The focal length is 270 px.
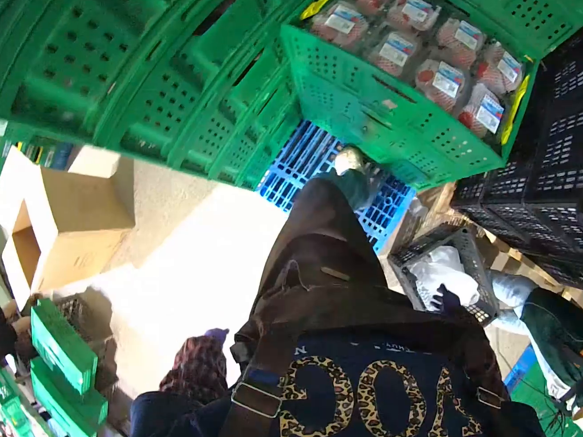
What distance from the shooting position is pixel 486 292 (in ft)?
3.35

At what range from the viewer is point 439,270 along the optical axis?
1.15 metres

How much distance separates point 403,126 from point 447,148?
0.14m

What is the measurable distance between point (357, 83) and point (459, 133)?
0.914 feet

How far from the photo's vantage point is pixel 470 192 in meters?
0.99

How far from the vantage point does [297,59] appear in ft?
2.19

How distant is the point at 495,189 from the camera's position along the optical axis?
2.556ft

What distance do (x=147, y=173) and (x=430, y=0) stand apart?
159.8cm

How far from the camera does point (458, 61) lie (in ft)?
1.66

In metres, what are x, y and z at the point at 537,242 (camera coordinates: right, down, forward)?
(1.047, 0.111, 0.814)

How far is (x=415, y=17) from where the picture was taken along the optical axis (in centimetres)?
49.8

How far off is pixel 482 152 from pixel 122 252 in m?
1.83

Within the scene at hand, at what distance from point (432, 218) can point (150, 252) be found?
1562 mm

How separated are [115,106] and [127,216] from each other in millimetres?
1395

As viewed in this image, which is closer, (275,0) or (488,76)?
(275,0)

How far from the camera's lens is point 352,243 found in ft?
2.14

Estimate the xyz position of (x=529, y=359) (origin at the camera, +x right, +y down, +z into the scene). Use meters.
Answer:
(1.670, 1.039, 1.185)

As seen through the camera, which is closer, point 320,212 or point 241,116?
point 320,212

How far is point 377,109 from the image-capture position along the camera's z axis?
670mm

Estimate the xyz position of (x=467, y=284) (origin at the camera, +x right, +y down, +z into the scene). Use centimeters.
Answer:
(85.7, 32.9, 111.0)
